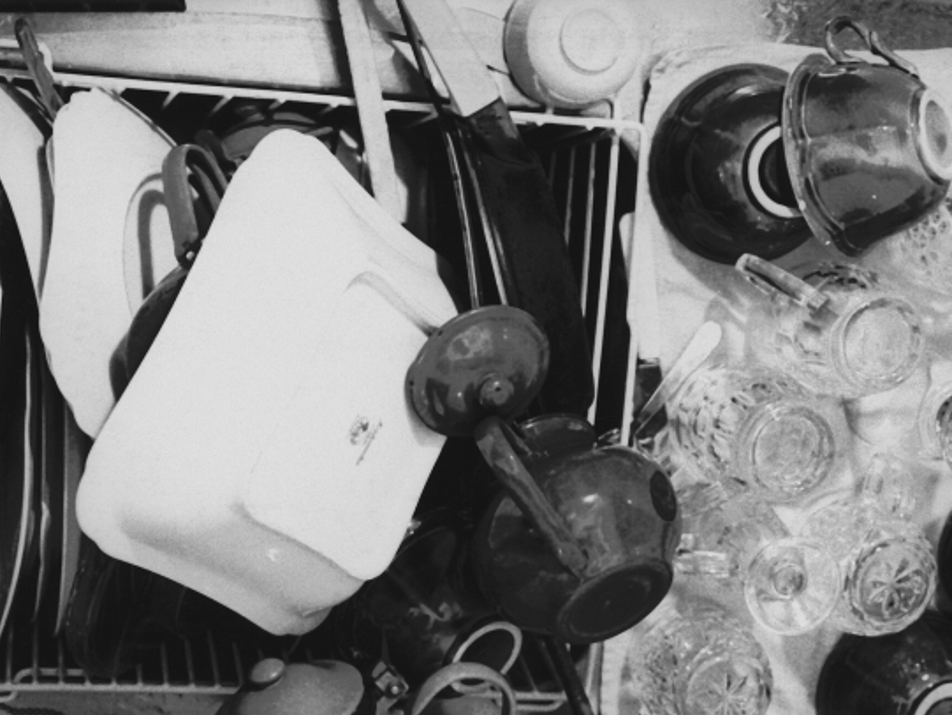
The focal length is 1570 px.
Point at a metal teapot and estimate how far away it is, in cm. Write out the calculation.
Pixel: (551, 497)
Edges: (449, 321), (629, 627)
Size in the image = sqrt((629 - 449)^2 + (627 - 321)^2) = 355 px
Real size: about 19.7 cm
Depth = focal length * real size / size in the image = 1570 * 19.7 / 355 = 87.1 cm
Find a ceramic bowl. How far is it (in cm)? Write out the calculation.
Pixel: (727, 168)
Edges: (720, 69), (732, 263)
Size in the image = sqrt((732 - 720)^2 + (263 - 69)^2) = 194 px
Real size: about 12.1 cm
Depth = focal length * real size / size in the image = 1570 * 12.1 / 194 = 97.9 cm
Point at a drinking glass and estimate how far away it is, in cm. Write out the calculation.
Pixel: (836, 328)
Edges: (736, 266), (917, 365)
Size in the image = sqrt((917 - 736)^2 + (365 - 266)^2) = 206 px
Real size: about 13.0 cm
Depth = focal length * real size / size in the image = 1570 * 13.0 / 206 = 99.1 cm
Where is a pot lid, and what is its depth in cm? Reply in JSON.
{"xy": [285, 712], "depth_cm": 86.0}
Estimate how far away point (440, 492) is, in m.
0.994
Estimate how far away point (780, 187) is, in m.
0.962
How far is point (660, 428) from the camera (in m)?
1.030
